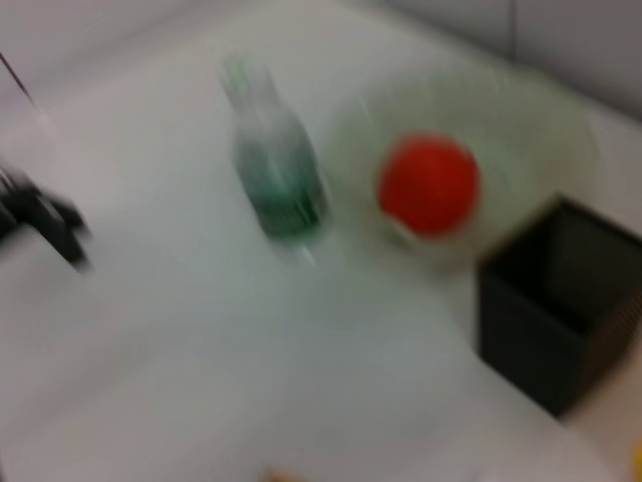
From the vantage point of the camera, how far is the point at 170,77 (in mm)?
810

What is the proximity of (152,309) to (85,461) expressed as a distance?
0.13 metres

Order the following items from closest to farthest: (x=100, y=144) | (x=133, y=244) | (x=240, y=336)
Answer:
(x=240, y=336) < (x=133, y=244) < (x=100, y=144)

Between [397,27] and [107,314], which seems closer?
[107,314]

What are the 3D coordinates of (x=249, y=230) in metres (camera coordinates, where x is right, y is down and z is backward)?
(-0.073, -0.011, -0.563)

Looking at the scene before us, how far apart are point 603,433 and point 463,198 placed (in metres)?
0.19

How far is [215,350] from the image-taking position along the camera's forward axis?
18.63 inches

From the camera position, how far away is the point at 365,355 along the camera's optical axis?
1.453ft

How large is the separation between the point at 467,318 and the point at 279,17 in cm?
60.0

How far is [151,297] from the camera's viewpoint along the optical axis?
20.72 inches

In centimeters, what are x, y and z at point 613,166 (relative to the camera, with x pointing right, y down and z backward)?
(24.5, -6.5, -52.5)

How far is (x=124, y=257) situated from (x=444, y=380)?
0.32 metres

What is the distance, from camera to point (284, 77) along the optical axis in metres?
0.75

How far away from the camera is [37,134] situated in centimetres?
77.3

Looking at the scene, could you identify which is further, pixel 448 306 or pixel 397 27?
pixel 397 27

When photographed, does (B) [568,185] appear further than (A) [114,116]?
No

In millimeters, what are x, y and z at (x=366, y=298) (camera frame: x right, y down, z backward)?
(31, 44, -479)

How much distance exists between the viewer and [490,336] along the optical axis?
1.256 ft

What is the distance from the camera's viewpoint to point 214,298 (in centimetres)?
51.1

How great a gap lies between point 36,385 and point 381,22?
1.928ft

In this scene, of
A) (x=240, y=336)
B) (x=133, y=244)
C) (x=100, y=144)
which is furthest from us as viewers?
(x=100, y=144)

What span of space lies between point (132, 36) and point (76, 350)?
49.5 cm

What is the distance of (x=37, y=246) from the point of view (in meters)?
0.61
